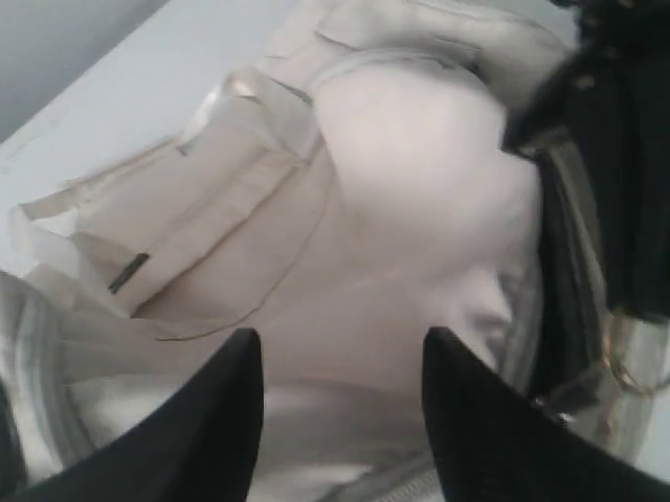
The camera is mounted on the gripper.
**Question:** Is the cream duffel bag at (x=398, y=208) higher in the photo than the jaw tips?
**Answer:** Yes.

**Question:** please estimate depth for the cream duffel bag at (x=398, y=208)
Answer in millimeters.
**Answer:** About 324 mm.

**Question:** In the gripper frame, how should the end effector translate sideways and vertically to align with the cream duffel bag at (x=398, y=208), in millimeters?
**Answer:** Right 39 mm, then down 31 mm.

